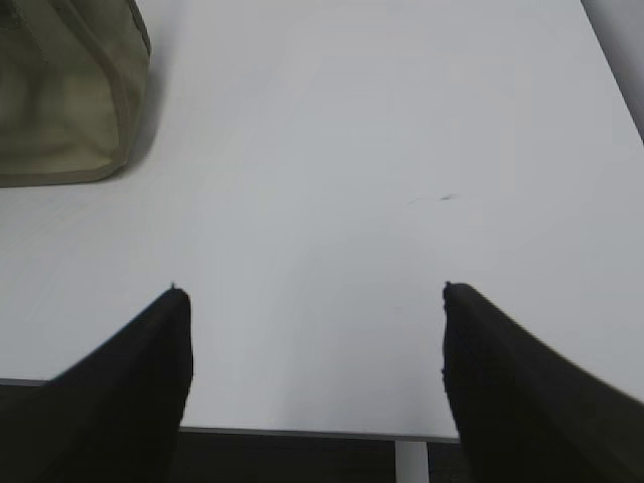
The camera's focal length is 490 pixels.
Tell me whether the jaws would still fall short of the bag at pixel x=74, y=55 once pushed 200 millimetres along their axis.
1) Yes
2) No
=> 1)
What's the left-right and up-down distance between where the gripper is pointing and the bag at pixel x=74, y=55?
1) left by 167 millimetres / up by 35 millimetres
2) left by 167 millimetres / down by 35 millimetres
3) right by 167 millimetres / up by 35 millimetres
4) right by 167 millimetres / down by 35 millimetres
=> 1)
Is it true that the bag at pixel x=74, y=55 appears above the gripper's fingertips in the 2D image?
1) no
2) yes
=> 2)
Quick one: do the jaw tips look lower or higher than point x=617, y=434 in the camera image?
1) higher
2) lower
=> 1)
